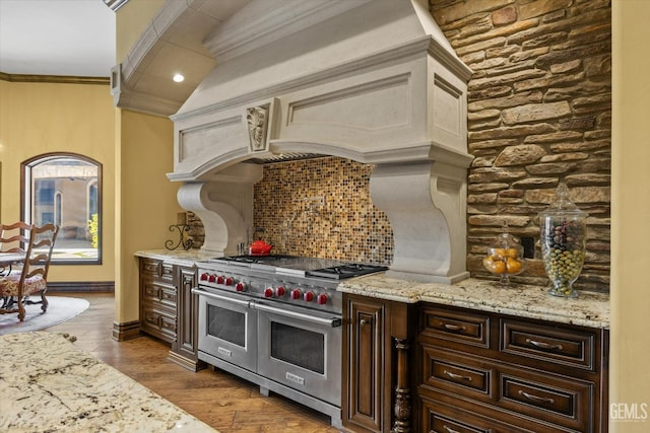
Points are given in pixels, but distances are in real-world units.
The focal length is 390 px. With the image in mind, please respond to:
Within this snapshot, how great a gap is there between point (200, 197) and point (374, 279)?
1928mm

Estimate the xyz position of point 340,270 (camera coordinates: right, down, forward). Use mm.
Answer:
(108, 368, 2688)

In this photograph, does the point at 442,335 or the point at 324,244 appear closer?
the point at 442,335

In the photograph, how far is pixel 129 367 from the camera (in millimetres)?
3416

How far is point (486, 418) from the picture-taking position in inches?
74.5

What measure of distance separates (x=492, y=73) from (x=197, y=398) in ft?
9.89

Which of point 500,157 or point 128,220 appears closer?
point 500,157

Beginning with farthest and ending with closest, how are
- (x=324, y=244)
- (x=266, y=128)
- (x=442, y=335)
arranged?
(x=324, y=244) → (x=266, y=128) → (x=442, y=335)

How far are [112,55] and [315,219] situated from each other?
460cm

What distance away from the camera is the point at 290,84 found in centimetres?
275

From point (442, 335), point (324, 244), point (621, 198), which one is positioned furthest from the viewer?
point (324, 244)

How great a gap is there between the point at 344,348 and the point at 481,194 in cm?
130

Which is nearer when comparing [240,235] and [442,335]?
[442,335]

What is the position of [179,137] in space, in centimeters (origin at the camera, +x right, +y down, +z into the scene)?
(-136, -74, 368)

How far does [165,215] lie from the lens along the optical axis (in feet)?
14.9

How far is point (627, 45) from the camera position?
105cm

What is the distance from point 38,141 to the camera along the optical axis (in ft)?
21.7

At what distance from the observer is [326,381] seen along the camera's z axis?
8.11 ft

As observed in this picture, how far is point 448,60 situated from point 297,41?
119 centimetres

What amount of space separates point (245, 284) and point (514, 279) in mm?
1855

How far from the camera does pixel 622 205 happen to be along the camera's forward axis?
1.05 m

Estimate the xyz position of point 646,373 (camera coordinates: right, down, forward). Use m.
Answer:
(0.82, 0.40, 1.00)

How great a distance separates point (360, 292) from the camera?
2.26 metres
